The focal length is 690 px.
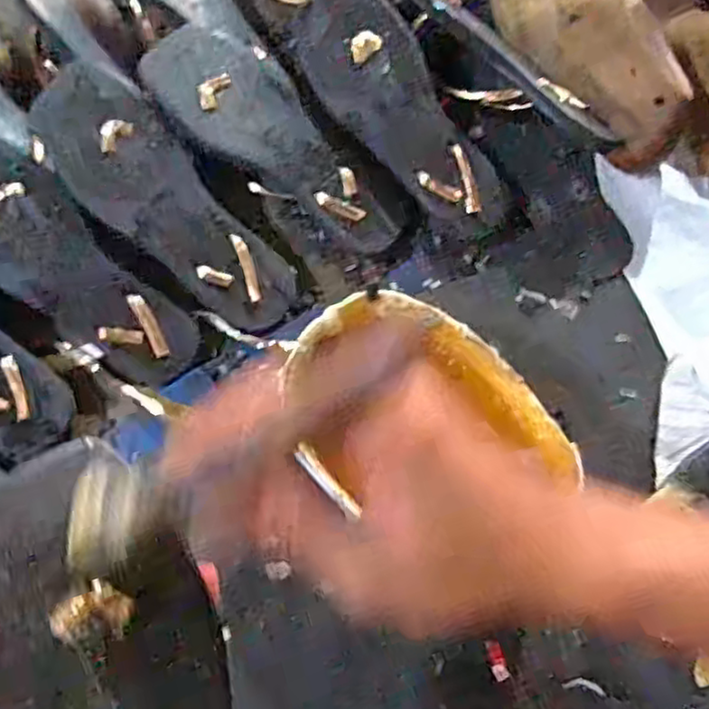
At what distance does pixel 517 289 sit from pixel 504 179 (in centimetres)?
9.1

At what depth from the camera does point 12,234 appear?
493mm

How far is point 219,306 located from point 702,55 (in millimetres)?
434

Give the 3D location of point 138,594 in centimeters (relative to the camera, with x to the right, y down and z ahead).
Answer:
(-8.0, 8.8, 25.9)

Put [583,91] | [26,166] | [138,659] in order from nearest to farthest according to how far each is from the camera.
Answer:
[138,659] < [26,166] < [583,91]

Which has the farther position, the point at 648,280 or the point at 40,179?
the point at 648,280

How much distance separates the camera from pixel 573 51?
541 mm

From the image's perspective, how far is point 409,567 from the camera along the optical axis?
0.757ft

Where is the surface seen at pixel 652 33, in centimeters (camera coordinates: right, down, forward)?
(22.1, -23.8, 49.9)

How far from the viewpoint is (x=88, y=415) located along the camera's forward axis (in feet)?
1.708

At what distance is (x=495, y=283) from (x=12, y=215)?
37.1 centimetres

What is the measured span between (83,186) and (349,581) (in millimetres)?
390

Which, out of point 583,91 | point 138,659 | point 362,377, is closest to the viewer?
point 138,659

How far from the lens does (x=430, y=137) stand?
1.749ft

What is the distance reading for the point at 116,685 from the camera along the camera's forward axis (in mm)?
250

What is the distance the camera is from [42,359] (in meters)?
0.509

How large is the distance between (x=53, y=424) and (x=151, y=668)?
11.88 inches

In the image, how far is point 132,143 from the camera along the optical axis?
1.645 ft

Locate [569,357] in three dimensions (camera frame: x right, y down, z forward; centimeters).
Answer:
(16.3, 0.1, 52.8)

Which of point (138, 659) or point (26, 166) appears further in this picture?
point (26, 166)

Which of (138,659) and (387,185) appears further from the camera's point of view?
(387,185)

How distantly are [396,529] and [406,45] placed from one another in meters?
0.427

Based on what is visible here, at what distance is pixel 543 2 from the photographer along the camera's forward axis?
560 mm
